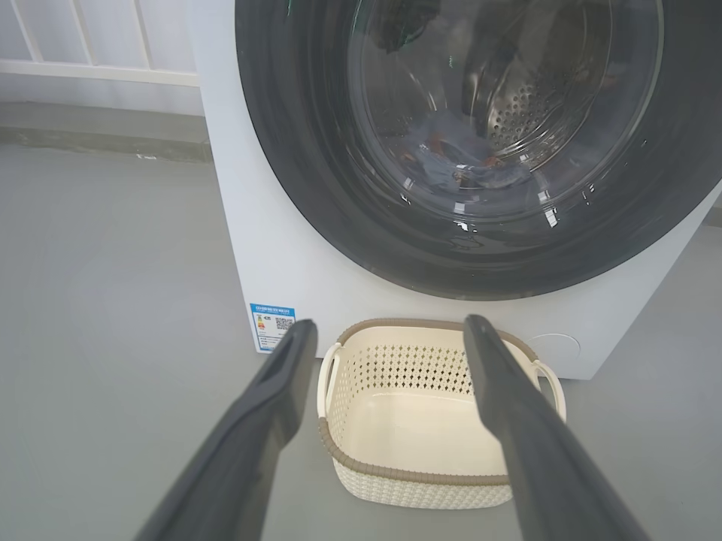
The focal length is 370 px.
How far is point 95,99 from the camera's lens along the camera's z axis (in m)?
1.402

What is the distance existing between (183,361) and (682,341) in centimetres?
96.6

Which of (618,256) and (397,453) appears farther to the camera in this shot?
(397,453)

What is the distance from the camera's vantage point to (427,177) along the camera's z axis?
0.457 metres

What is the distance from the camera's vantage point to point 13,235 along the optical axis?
3.069ft

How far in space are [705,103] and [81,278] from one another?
104.3 centimetres

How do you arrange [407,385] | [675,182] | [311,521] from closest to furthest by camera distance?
[675,182], [311,521], [407,385]

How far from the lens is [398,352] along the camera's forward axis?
0.577 meters

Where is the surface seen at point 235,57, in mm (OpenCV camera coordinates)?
(-122, -211, 371)

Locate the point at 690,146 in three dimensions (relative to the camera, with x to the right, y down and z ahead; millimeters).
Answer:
(312, -118, 309)

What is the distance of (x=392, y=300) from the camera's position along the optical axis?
1.767 feet

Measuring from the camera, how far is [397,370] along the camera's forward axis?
59.7 centimetres

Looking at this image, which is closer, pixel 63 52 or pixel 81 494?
pixel 81 494

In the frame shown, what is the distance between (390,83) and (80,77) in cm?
141.7

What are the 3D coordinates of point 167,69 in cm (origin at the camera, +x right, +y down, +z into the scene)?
(-62.2, -65.3, 123.6)

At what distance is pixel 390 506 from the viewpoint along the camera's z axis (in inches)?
18.57

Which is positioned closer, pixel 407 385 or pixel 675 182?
pixel 675 182

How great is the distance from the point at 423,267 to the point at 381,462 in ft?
0.959

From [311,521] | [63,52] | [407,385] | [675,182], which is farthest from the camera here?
[63,52]

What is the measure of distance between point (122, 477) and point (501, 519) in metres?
0.487

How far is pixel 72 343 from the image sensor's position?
2.238 ft

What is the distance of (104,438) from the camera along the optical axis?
548mm

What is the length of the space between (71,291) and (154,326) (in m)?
0.222
